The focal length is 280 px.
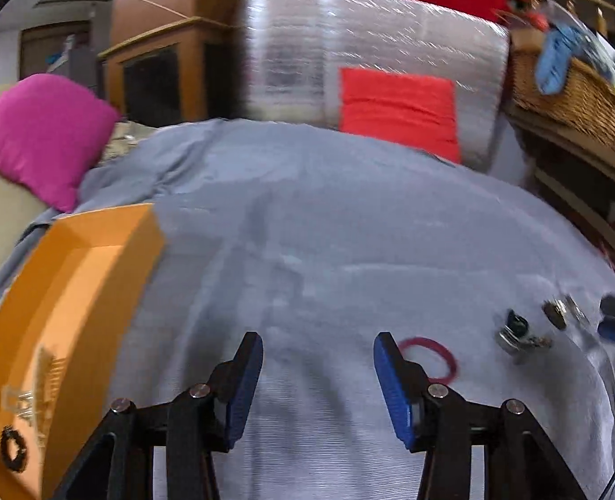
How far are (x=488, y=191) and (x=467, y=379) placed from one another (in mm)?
485

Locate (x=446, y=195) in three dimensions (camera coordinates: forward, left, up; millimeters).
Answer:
(481, -270, 110)

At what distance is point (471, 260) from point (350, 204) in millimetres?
208

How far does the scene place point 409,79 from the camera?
0.75 meters

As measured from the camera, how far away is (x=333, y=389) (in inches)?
7.47

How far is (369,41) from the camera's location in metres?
0.73

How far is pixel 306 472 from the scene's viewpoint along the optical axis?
0.448ft

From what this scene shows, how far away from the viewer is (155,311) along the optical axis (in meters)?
0.24

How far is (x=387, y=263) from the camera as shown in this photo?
0.31 metres

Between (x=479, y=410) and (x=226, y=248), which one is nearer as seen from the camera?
(x=479, y=410)

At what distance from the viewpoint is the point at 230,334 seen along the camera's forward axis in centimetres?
22.7

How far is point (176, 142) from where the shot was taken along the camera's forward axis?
54.3cm

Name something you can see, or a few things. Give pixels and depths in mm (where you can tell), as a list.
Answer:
- wicker basket (571,92)
- orange tray (107,275): 194 mm
- pale gold comb (42,391)
- black beaded ring (14,449)
- pink cushion (35,137)
- red ring (445,356)

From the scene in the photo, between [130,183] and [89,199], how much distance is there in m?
0.10

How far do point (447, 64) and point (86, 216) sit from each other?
108.9 centimetres

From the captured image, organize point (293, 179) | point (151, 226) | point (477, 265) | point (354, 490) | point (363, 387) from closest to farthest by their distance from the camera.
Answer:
point (354, 490)
point (363, 387)
point (151, 226)
point (477, 265)
point (293, 179)

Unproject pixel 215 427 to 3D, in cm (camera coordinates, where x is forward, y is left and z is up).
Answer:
(6.2, 2.7, -5.0)

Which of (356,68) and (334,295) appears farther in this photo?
(356,68)
